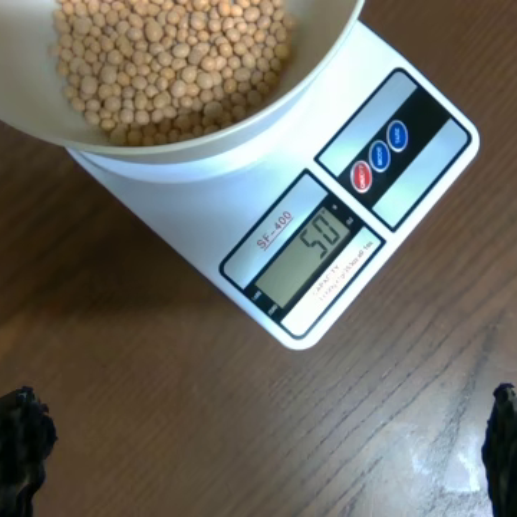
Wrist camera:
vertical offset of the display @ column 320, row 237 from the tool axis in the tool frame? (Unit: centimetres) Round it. 2 centimetres down
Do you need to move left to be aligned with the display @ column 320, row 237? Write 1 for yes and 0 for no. 0
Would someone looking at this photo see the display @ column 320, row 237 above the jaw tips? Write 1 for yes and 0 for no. 1
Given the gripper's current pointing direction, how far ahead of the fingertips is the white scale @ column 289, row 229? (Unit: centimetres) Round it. 15 centimetres
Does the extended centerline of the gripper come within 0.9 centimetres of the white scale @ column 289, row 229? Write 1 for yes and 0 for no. 0
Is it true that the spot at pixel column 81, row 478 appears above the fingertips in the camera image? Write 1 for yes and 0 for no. 0
